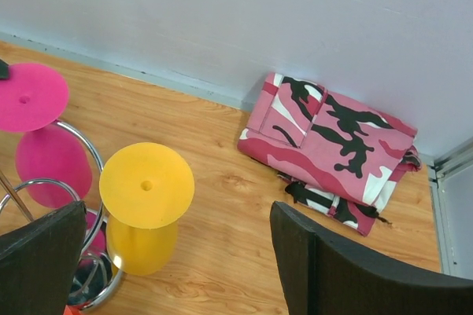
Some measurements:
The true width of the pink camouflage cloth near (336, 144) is 25.7 centimeters.
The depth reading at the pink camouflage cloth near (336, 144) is 53.2 centimeters.
